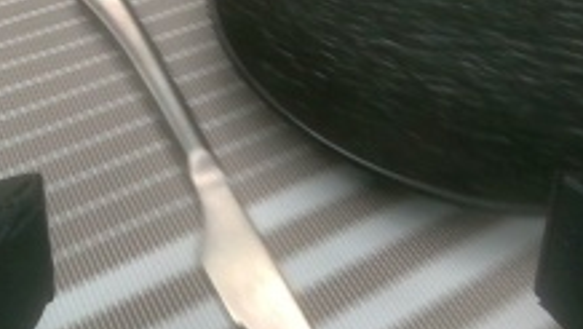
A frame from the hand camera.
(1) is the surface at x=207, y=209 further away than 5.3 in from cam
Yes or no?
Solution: Yes.
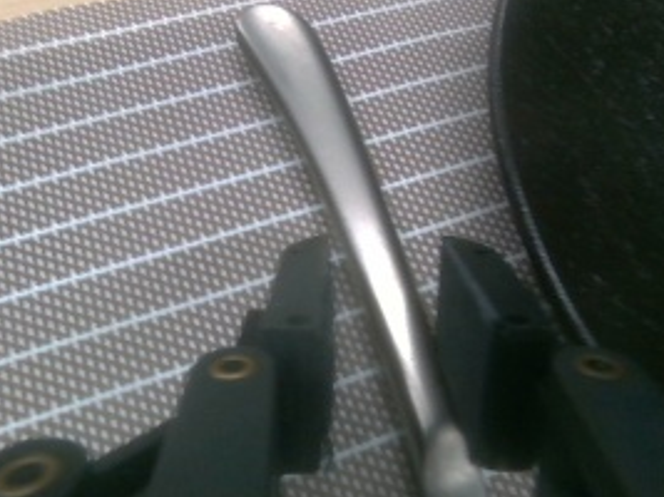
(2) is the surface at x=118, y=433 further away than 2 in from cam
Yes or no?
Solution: Yes.
